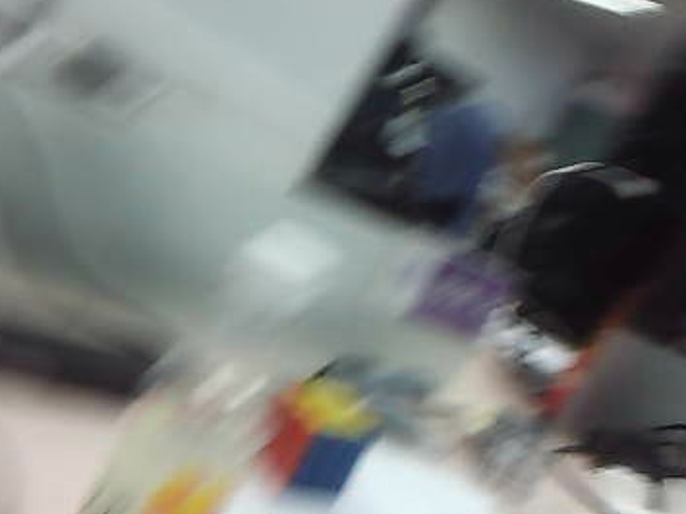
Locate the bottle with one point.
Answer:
(171, 497)

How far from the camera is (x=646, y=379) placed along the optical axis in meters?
1.18

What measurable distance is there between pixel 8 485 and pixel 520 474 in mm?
524

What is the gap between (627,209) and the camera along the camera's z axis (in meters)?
1.26

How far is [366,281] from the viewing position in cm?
88.4

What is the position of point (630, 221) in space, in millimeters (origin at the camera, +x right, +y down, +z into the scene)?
(423, -52, 1268)

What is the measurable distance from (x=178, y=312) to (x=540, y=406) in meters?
0.60

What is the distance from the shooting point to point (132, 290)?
2.571 feet

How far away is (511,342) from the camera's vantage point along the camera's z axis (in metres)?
1.40

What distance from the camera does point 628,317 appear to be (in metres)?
1.16

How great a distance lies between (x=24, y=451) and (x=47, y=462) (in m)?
0.01

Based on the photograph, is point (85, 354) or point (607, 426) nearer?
point (85, 354)

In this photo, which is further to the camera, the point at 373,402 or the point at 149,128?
the point at 373,402

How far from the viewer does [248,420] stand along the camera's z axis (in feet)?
1.29

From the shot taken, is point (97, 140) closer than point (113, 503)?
No

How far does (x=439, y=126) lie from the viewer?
3.39m

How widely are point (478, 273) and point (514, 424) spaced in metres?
0.16

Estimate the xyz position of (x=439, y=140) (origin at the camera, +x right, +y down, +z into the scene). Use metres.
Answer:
(0.379, -0.459, 3.403)
